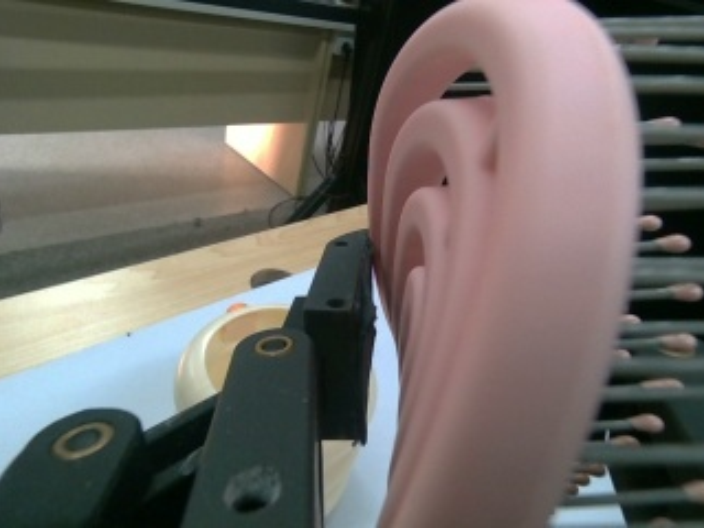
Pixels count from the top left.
1. Please tell me the depth of the spot at pixel (172, 262) as seen from the camera.
48.4 cm
2. How far off is the cup seen at (218, 353) from whoever took this picture?
26.1 cm
3. Would the spot at pixel (254, 280) be more than 76 cm from the camera in this shot? Answer yes or no.
no
4. Quick one: depth of the spot at pixel (163, 315)?
42.0 cm
5. The spot at pixel (174, 260) is how far from the camera?
48.9 cm
6. From the camera's viewpoint, is the spot at pixel (53, 372) closer in than the spot at pixel (537, 421)? Answer yes or no.
no
